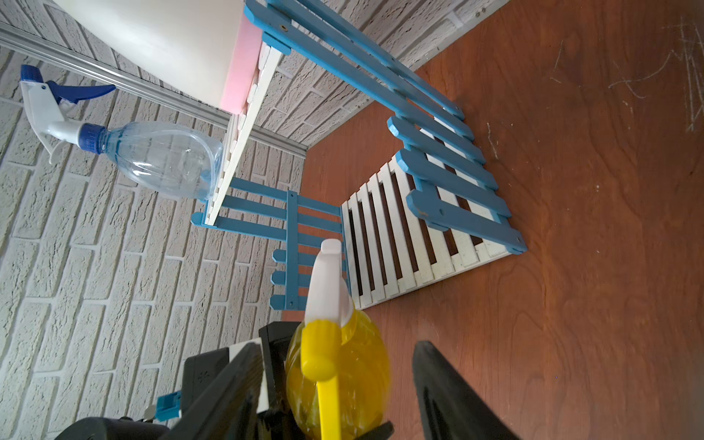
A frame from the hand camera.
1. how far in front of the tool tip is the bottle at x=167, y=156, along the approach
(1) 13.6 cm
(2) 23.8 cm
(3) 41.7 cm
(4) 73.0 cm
(2) 23.8 cm
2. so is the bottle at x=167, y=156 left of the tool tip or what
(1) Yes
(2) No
(1) Yes
